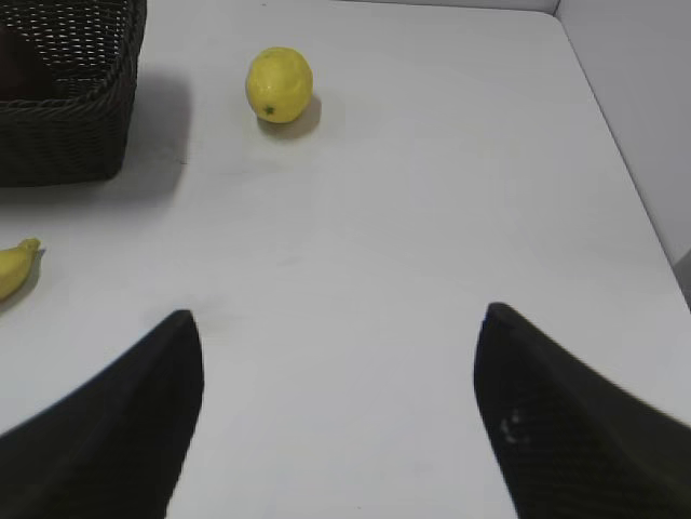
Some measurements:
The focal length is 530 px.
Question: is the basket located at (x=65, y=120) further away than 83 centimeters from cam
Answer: no

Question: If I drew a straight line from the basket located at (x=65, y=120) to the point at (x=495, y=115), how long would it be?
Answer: About 37.4 centimeters apart.

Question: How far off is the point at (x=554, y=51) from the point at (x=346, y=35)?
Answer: It's about 23.2 centimeters.

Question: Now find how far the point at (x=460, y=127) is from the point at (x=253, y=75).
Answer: roughly 19.9 centimeters

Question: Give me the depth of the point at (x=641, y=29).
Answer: Approximately 47.6 centimeters.

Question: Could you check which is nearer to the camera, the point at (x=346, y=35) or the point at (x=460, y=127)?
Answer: Closer: the point at (x=460, y=127)

